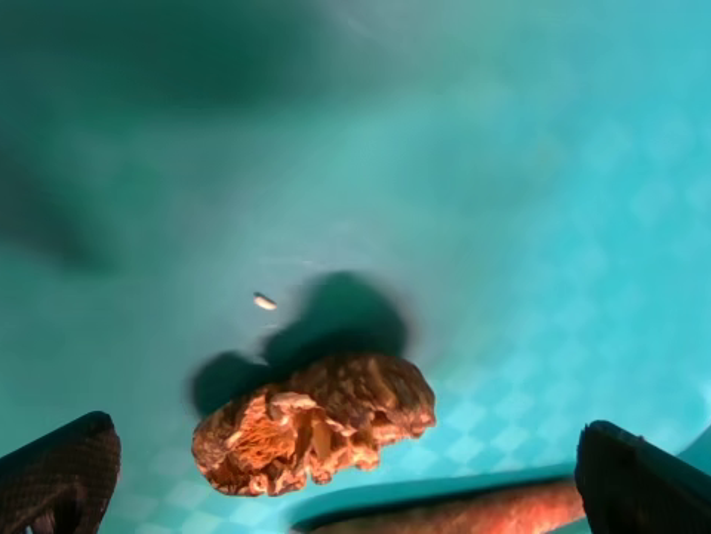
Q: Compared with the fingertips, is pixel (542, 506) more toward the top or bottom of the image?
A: bottom
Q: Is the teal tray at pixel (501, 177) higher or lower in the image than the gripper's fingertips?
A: higher
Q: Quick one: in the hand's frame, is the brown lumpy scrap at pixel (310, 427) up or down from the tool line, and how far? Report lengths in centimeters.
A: 2.4 cm down
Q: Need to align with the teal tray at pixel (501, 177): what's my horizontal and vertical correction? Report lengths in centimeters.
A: 4.0 cm right, 3.9 cm up
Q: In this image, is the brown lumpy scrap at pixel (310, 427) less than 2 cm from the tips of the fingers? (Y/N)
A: N
